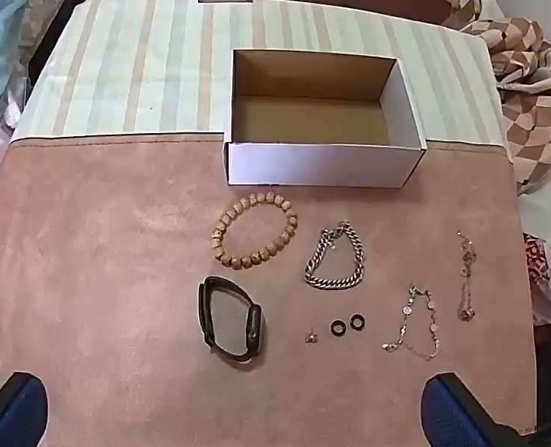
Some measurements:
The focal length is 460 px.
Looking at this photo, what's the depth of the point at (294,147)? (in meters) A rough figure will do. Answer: 0.39 meters
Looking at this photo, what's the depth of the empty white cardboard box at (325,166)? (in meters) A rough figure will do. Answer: 0.42 meters
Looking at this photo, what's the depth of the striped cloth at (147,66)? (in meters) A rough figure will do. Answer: 0.50 meters
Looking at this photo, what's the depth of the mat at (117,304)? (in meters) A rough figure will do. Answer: 0.38 meters
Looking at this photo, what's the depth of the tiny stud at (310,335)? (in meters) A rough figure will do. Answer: 0.38 meters
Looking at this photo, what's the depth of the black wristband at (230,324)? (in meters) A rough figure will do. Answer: 0.38 meters
